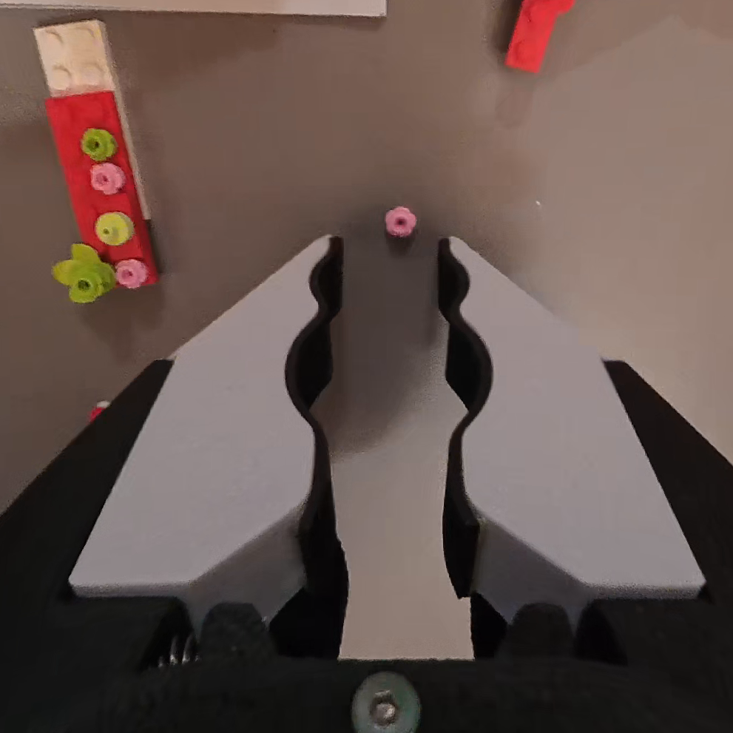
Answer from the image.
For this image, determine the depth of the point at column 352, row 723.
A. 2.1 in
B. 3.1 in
A
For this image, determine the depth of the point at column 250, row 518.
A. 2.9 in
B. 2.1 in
A
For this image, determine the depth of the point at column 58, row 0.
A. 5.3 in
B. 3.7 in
A
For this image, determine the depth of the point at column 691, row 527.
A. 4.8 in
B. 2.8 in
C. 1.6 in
B
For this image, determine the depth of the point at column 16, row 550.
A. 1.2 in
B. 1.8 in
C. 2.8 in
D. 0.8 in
C
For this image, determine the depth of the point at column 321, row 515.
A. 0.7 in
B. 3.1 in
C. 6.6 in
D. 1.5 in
B
